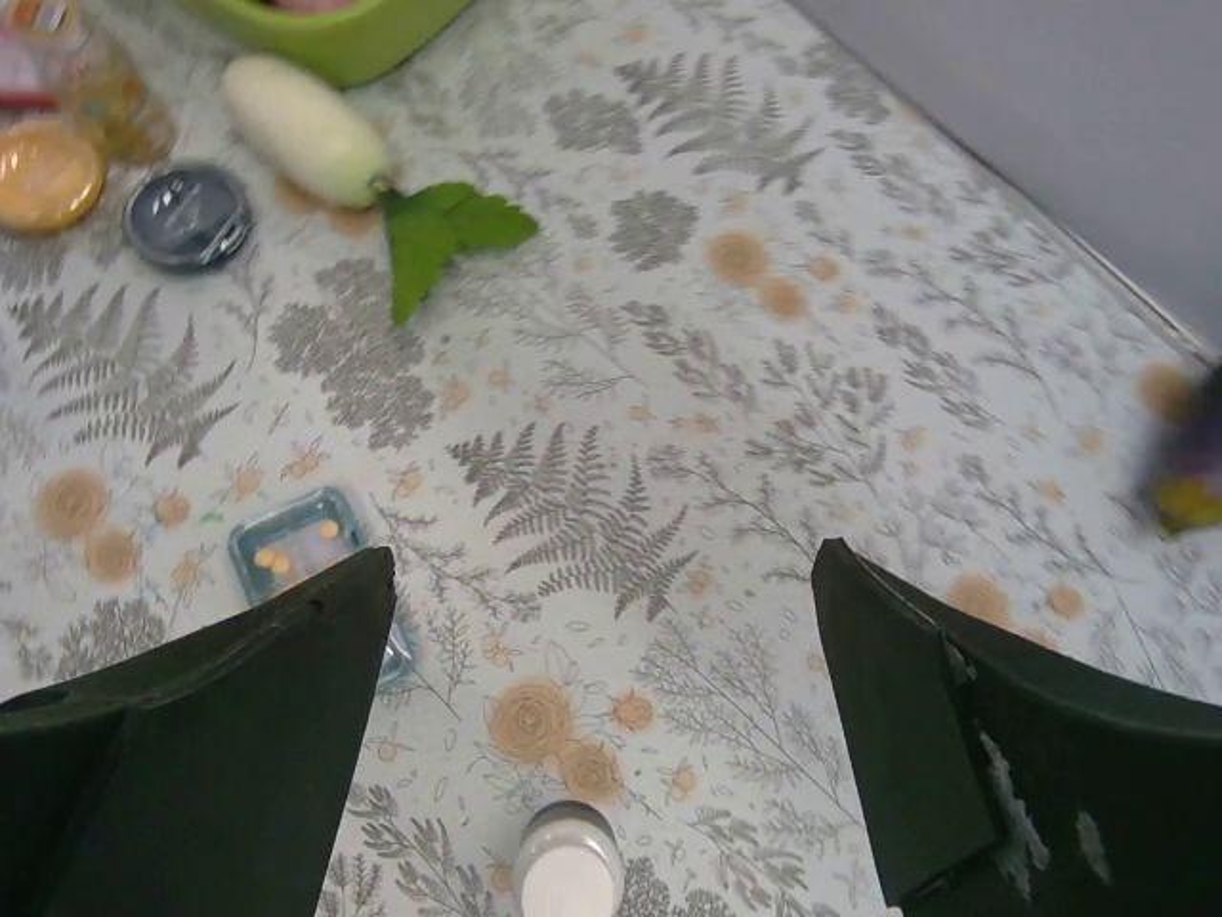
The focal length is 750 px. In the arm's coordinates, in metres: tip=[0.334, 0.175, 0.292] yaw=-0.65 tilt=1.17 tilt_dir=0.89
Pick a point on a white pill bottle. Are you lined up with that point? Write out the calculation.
White pill bottle: at (569, 864)
Spot straight below the gripper: (578, 649)
Offset right in the picture ≈ -0.004 m
Offset up in the picture ≈ -0.092 m
Picture right, in the arm's axes = (cos(yaw), sin(yaw)) = (cos(-0.65), sin(-0.65)) = (0.796, -0.605)
Picture up, in the arm's axes = (-sin(yaw), cos(yaw)) = (0.605, 0.796)
Move = offset right × picture right + offset up × picture up = -0.004 × (0.796, -0.605) + (-0.092) × (0.605, 0.796) = (-0.059, -0.071) m
Target = tip + move = (0.334, 0.175) + (-0.059, -0.071) = (0.275, 0.104) m
Distance to move = √((-0.059)² + (-0.071)²) = 0.092 m
Lined up (within 0.02 m)? 0.092 ≥ 0.02, so no
